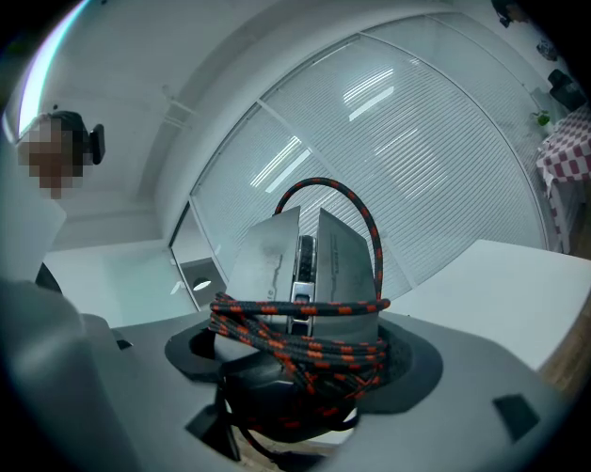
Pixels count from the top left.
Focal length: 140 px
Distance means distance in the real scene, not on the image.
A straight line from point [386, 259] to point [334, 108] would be 102.1cm long.
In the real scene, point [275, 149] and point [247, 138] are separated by 35.1cm, point to point.
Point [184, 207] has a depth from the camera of 139.4cm.
